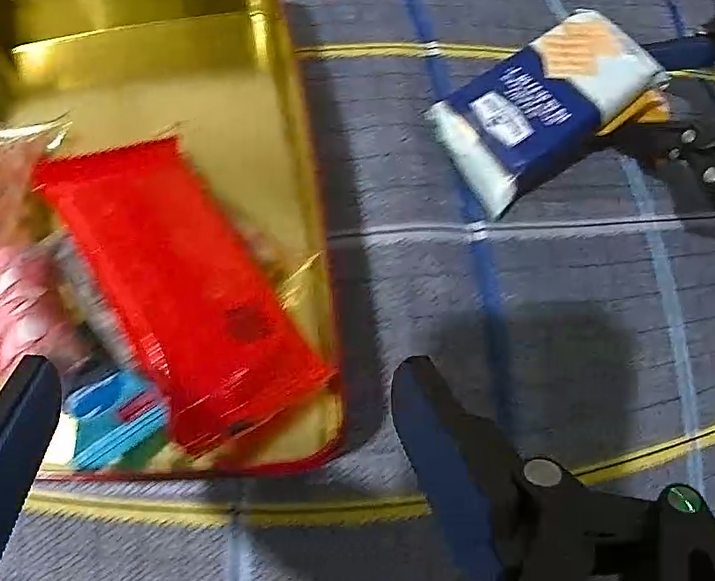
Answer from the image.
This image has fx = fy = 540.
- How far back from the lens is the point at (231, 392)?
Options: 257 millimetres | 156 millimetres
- 156 millimetres
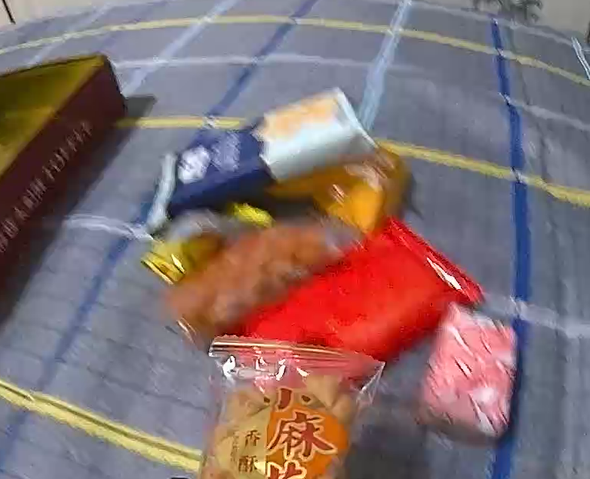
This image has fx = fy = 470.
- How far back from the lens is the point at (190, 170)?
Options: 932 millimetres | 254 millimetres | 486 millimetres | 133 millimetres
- 254 millimetres
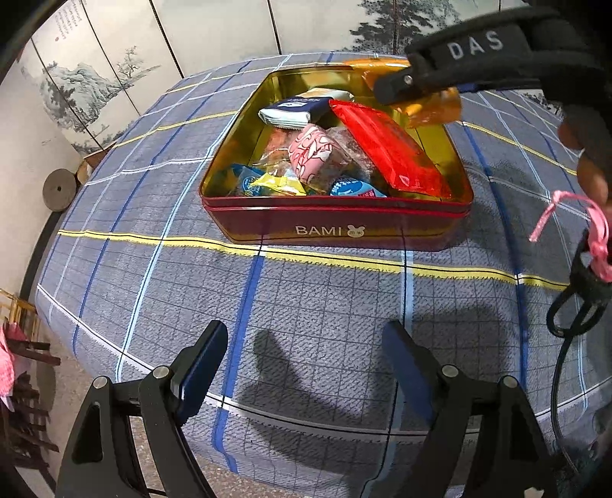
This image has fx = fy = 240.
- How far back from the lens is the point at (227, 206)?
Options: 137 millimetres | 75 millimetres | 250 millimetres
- 137 millimetres
